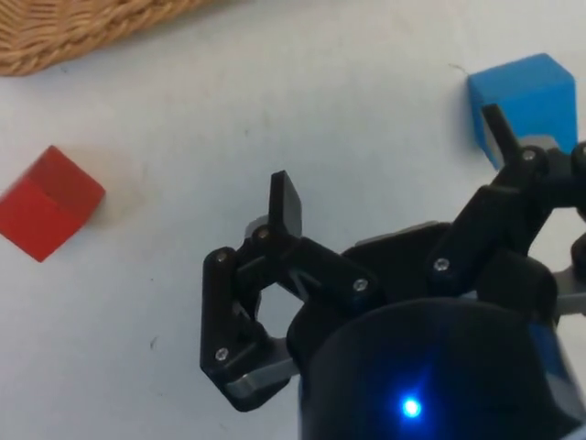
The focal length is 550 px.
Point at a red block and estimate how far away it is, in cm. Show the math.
Position in the image: (46, 215)
Edges: (12, 242), (81, 170)
Span in the image = √((81 − 12)² + (242 − 170)²) = 100 px
Actual span ≈ 6.8 cm
Distance from the camera = focal length × actual span / span in the image = 550 × 6.8 / 100 = 37.4 cm
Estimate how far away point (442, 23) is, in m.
0.351
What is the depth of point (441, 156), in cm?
40.0
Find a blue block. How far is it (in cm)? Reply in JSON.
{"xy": [522, 96], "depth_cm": 32.5}
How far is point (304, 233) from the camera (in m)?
0.436
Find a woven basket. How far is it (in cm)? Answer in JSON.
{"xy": [64, 38], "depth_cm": 29.9}
